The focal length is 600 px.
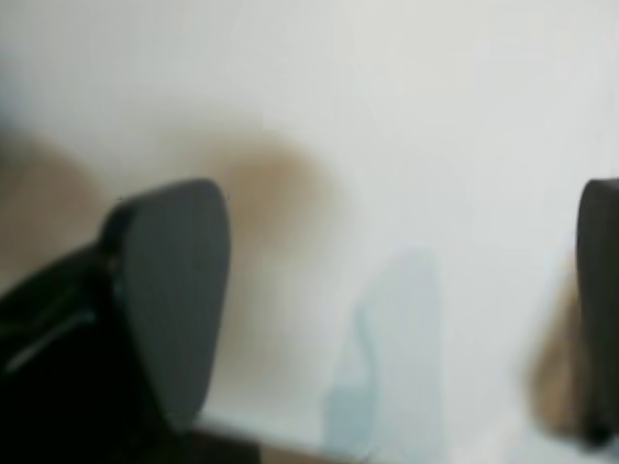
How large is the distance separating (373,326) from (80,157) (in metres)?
0.12

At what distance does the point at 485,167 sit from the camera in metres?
0.19

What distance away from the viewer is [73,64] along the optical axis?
23.5 cm

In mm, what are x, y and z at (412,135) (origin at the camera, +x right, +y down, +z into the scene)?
(35, -32, 198)

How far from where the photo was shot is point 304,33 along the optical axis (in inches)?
8.26

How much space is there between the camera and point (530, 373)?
0.18m

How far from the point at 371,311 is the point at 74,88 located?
5.30 inches

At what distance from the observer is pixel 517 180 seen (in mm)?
186

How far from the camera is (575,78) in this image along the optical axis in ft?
0.59

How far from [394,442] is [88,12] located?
0.19 metres

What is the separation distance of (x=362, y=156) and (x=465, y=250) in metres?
0.05

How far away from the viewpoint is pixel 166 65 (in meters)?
0.23

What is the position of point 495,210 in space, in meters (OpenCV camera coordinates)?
(0.061, -0.007, 0.189)

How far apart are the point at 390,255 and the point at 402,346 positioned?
31 millimetres

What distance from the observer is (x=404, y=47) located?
19.8 cm

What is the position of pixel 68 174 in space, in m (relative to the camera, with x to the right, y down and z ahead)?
(-0.085, -0.021, 0.237)

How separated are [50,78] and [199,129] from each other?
0.195ft

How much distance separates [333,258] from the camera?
208 millimetres
